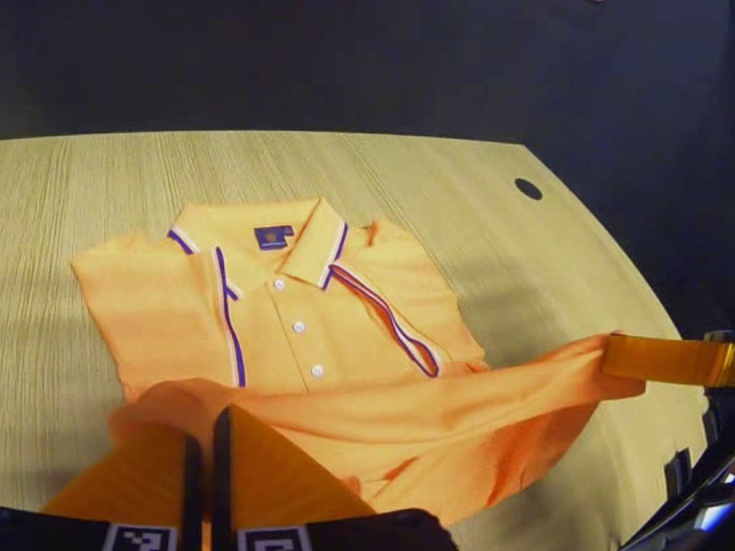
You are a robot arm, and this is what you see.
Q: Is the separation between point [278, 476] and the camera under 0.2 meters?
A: Yes
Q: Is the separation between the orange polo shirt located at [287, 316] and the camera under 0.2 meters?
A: No
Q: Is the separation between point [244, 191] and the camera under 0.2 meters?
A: No
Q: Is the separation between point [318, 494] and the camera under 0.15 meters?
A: Yes
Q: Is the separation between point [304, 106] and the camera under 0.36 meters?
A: No
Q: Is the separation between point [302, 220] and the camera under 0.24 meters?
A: No
